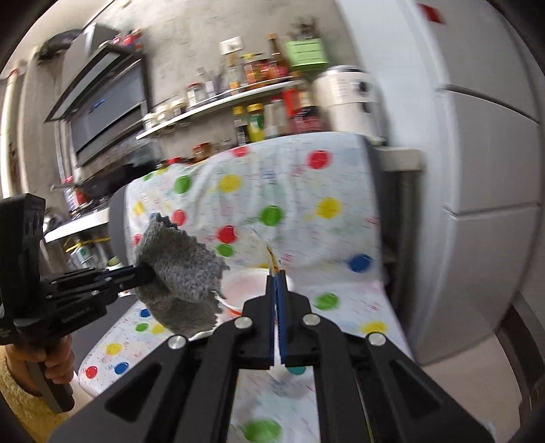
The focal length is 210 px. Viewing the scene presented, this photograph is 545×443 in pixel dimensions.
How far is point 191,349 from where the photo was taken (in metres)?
0.066

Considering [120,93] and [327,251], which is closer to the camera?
[327,251]

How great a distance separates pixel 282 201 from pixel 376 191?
196mm

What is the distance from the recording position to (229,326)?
74mm

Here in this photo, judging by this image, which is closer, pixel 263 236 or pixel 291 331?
pixel 291 331

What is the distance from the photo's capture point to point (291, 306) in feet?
0.292

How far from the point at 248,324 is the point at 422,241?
2.029 feet

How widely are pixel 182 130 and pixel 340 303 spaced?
3.253 feet

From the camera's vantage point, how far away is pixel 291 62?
62.5 cm

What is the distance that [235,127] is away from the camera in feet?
2.726

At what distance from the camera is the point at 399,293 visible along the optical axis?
0.587 m

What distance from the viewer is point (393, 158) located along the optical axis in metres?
0.422

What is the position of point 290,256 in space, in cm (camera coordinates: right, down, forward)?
(3.9, 5.6, 45.4)

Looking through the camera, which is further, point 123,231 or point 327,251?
point 123,231

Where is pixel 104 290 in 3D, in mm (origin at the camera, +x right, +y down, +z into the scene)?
(-133, 48, 122)

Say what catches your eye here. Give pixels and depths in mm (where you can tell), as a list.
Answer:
- balloon-print plastic sheet (290,190): 429 mm
- white foam bowl (245,286): 456 mm
- white fridge (477,170)
- range hood (102,112)

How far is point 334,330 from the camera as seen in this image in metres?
0.073

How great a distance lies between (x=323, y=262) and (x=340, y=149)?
242mm
